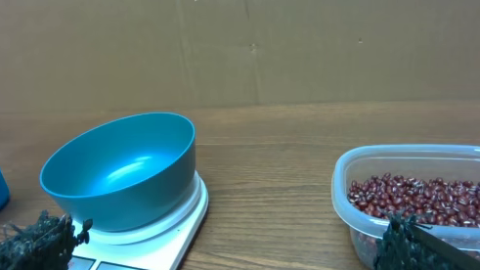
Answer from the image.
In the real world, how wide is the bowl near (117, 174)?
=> 13.8cm
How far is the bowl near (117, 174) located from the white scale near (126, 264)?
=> 13.4cm
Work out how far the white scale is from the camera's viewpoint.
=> 30.4cm
